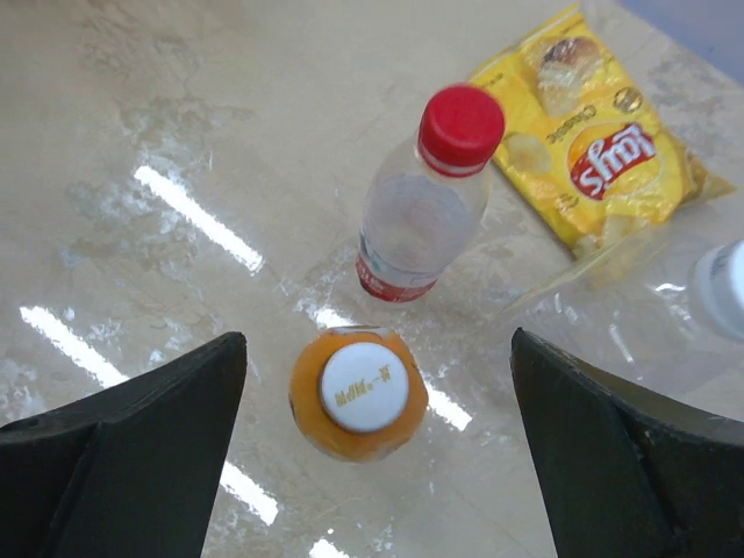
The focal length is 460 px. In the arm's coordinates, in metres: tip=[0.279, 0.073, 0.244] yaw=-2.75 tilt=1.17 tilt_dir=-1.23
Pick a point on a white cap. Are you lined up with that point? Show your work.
White cap: at (364, 388)
Going straight down, the gripper lands at: (368, 354)
Error right in the picture ≈ -0.002 m
Error up in the picture ≈ -0.013 m
Picture right, in the arm's axes = (cos(yaw), sin(yaw)) = (cos(-2.75), sin(-2.75)) = (-0.924, -0.382)
Picture up, in the arm's axes = (-sin(yaw), cos(yaw)) = (0.382, -0.924)
Move = error right * picture right + error up * picture up = -0.002 * (-0.924, -0.382) + (-0.013) * (0.382, -0.924) = (-0.003, 0.013) m
Target = tip + move = (0.279, 0.073) + (-0.003, 0.013) = (0.276, 0.086) m
Length of the move = sqrt((-0.003)^2 + 0.013^2) = 0.013 m
Lined up (within 0.02 m)? 0.013 < 0.02, so yes
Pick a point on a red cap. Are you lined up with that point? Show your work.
Red cap: at (462, 126)
Going straight down, the gripper lands at: (368, 354)
Error right in the picture ≈ 0.031 m
Error up in the picture ≈ 0.080 m
Picture right, in the arm's axes = (cos(yaw), sin(yaw)) = (cos(-2.75), sin(-2.75)) = (-0.924, -0.382)
Picture up, in the arm's axes = (-sin(yaw), cos(yaw)) = (0.382, -0.924)
Move = error right * picture right + error up * picture up = 0.031 * (-0.924, -0.382) + 0.080 * (0.382, -0.924) = (0.002, -0.086) m
Target = tip + move = (0.279, 0.073) + (0.002, -0.086) = (0.281, -0.013) m
Length of the move = sqrt(0.002^2 + (-0.086)^2) = 0.086 m
Lined up (within 0.02 m)? 0.086 >= 0.02, so no
